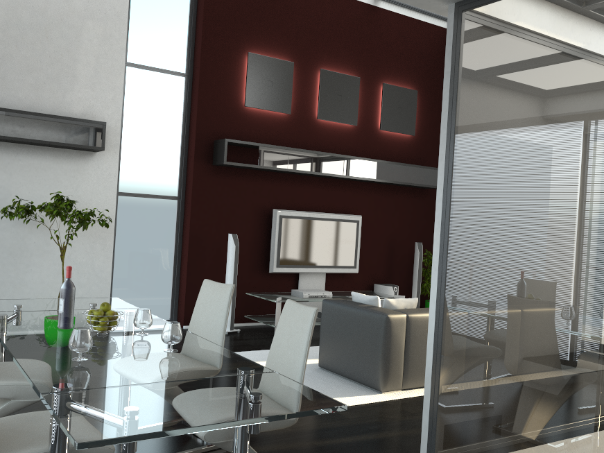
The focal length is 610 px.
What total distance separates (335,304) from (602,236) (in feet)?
10.1

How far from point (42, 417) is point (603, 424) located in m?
2.43

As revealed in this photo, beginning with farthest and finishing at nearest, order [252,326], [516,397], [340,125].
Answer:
1. [340,125]
2. [252,326]
3. [516,397]

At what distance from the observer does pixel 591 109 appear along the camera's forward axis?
9.36 feet

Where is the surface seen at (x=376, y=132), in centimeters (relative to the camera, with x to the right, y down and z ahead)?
(108, -135, 888)

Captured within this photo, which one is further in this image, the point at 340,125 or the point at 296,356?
the point at 340,125

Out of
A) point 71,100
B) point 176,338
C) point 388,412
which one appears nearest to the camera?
point 176,338

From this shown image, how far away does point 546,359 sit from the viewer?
2.99 meters

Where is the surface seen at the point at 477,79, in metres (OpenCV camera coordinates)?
(0.97, -0.82, 3.42)

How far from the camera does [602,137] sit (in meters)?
2.81

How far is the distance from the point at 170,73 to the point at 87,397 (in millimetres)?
5831

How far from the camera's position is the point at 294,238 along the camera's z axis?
7936 millimetres

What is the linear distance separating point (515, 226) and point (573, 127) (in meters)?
0.56

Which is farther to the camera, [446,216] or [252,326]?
[252,326]

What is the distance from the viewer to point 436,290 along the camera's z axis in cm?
359

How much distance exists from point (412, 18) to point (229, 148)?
3694 mm

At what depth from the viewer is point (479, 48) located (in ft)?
11.2

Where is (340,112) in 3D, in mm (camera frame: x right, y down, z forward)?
(522, -1561, 8427)

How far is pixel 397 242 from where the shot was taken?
919 centimetres

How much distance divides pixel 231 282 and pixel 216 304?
11.4 ft

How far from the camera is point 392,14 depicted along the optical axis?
8940mm

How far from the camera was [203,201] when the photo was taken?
292 inches
